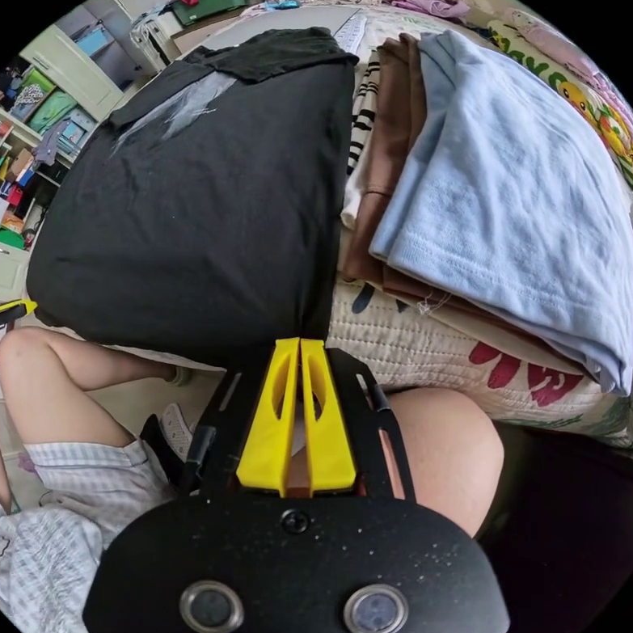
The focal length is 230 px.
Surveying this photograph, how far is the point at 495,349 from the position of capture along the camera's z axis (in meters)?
0.144

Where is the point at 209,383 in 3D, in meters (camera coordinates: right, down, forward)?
(-0.342, 0.210, 0.655)

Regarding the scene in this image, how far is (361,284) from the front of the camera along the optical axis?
152 millimetres

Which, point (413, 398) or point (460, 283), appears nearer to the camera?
point (460, 283)

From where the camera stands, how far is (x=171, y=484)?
311 millimetres

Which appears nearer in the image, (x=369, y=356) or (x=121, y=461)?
(x=369, y=356)

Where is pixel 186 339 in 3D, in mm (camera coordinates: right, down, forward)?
(-112, 18, 176)

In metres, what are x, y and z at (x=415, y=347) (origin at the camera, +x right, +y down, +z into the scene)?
(0.072, 0.021, 0.157)

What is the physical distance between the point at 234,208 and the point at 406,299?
132 mm

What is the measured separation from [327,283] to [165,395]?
30.86 inches

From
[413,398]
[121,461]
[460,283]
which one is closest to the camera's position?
[460,283]

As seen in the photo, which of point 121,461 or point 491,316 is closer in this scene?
point 491,316

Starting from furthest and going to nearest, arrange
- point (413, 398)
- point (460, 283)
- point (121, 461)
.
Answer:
point (121, 461)
point (413, 398)
point (460, 283)

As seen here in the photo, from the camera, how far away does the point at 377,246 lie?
0.125 m

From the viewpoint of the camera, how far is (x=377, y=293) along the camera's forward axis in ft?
0.494

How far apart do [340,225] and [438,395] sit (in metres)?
0.150

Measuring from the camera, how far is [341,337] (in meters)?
0.165

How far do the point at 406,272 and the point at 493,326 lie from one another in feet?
0.276

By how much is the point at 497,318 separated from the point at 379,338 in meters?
0.085

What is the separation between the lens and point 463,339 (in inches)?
5.82

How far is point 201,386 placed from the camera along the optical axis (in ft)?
2.139

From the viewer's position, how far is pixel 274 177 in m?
0.147

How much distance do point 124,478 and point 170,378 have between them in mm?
389
